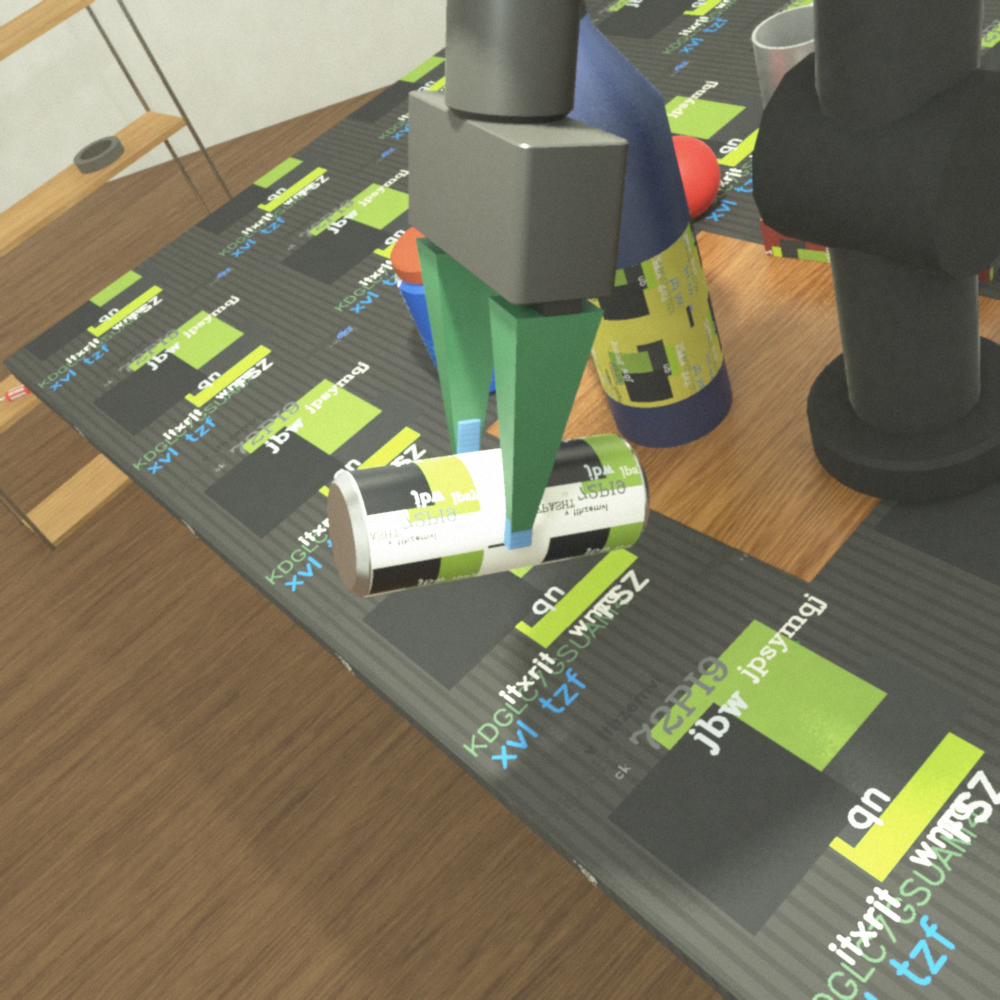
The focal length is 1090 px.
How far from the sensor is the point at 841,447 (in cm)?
67.7

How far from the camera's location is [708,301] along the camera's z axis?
72.6cm

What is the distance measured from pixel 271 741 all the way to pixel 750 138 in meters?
1.304

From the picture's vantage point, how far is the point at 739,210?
3.125 ft

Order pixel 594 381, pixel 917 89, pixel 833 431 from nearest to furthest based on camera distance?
pixel 917 89, pixel 833 431, pixel 594 381

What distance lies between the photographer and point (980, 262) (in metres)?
0.567

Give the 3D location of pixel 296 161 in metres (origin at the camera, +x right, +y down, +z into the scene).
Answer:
(-0.248, -0.412, 1.329)

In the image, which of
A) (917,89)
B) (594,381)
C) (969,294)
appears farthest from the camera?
(594,381)

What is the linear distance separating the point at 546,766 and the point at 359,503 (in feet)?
0.860

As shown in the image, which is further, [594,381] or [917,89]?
[594,381]

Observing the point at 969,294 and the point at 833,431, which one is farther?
the point at 833,431

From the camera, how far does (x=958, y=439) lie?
650 millimetres

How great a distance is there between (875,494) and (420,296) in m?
0.358

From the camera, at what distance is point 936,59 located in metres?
0.510

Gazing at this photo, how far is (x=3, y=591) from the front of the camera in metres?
2.433

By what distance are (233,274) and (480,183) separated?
85.6cm

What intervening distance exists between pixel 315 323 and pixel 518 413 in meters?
0.687

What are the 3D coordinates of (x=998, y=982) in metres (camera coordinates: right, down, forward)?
(0.219, 0.212, 0.480)

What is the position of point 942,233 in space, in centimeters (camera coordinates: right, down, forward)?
(21.5, -13.0, 53.1)

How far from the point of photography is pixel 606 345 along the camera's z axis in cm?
72.5

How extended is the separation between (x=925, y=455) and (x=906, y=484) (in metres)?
0.021

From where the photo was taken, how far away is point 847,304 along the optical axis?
2.050 feet

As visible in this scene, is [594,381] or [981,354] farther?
[594,381]
